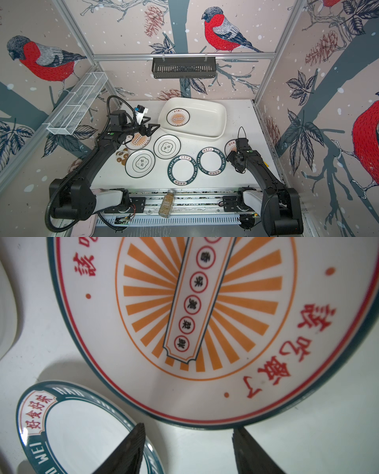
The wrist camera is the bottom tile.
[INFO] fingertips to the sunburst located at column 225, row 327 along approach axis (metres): 0.022
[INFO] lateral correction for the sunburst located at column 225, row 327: right
